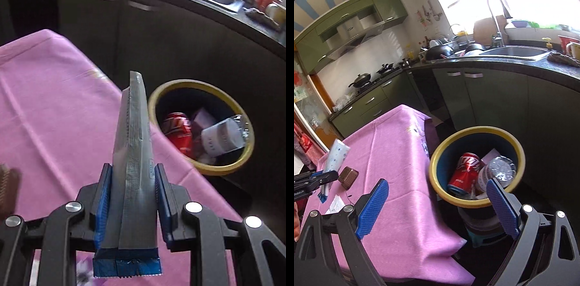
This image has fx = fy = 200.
<question>What's the camera's distance to the bin at column 247, row 155? A rough figure will do. Say it as you would aloud.</question>
<answer>three hundred forty-two millimetres</answer>
<question>What's the camera's distance to the tabletop at column 21, row 110? A rough figure will do. Say it as you would aloud.</question>
<answer>two hundred sixty millimetres</answer>
<question>What's the camera's distance to pixel column 232, row 142? A rough figure will do. Say it as you would aloud.</question>
<answer>three hundred fifty-seven millimetres</answer>
<question>What's the camera's distance to pixel column 100, row 61? A rough figure will do. Say it as you would aloud.</question>
<answer>eight hundred ninety-three millimetres</answer>
<question>What's the camera's distance to pixel column 223, row 127? A rough figure will do. Say it as you would aloud.</question>
<answer>three hundred sixty-seven millimetres</answer>
<question>What's the camera's distance to pixel column 63, row 157? A rough figure will do. Say it as you would aloud.</question>
<answer>two hundred thirty-four millimetres</answer>
<question>Pixel column 126, row 7 or pixel column 168, row 192: which one is nearer the camera?</question>
<answer>pixel column 168, row 192</answer>
<question>Straight-line distance, the tabletop at column 21, row 110 to the bin at column 247, row 155? A rough figure will do. Say it as you would aloud.</question>
<answer>three hundred ninety-nine millimetres</answer>
